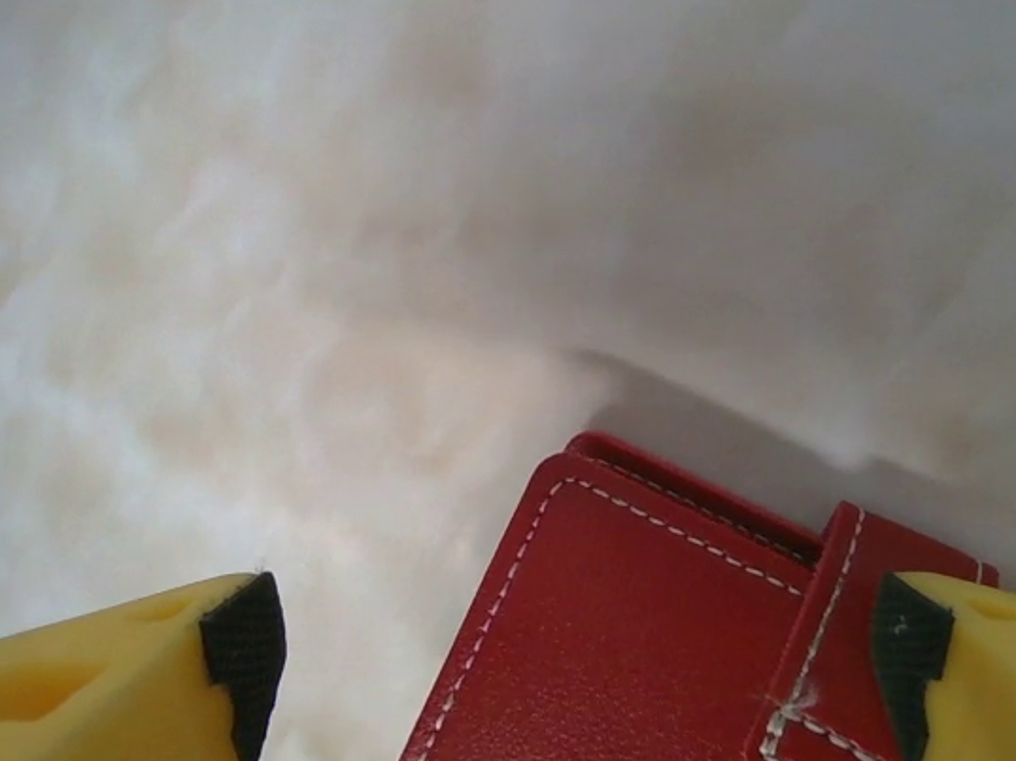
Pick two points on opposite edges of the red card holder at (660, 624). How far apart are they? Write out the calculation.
Real size: about 5.7 cm
Opposite edges: (474, 597), (883, 711)
Size in pixels = sqrt((883 - 474)^2 + (711 - 597)^2) = 425 px
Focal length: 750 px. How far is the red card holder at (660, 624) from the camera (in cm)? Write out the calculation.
Distance = focal length * real size / size in pixels = 750 * 5.7 / 425 = 10.1 cm
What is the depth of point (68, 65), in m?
0.17
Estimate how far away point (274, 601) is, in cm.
9.4
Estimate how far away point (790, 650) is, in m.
0.10
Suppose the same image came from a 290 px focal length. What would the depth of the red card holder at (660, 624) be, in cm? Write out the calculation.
Distance = focal length * real size / size in pixels = 290 * 5.7 / 425 = 3.9 cm
